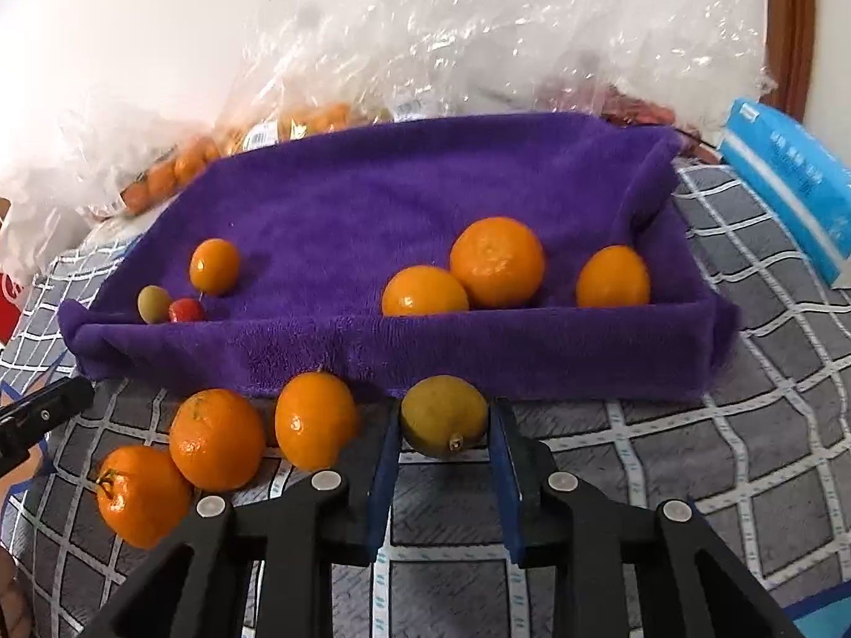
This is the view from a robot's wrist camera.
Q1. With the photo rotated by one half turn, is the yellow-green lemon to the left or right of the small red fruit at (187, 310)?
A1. left

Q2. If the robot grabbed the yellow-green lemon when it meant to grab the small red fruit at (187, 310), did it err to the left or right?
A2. right

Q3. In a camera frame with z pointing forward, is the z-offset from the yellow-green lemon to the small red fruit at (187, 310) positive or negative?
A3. positive

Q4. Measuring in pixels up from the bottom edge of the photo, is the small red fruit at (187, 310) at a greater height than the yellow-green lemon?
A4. yes

